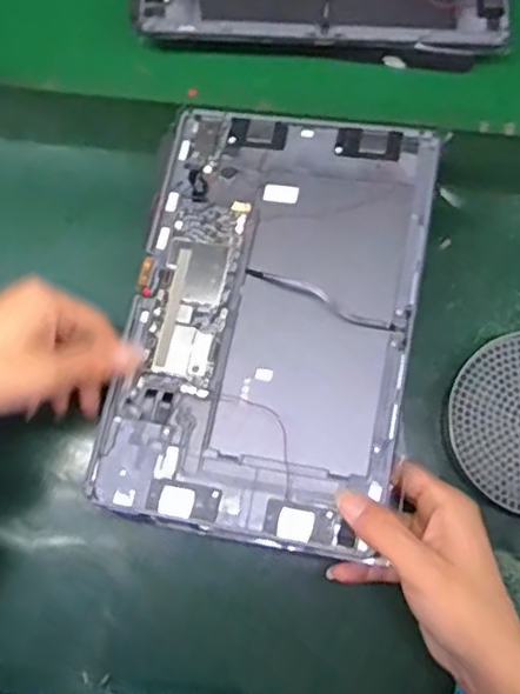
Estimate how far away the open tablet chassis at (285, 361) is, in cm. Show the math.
Edges: (302, 120), (231, 541)
Real span ~ 25.2 cm
Span in the image = sqrt((302 - 231)**2 + (541 - 120)**2) = 427 px
Focal length ~ 730 px
Depth = focal length * real span / span in the image = 730 * 25.2 / 427 = 43.1 cm
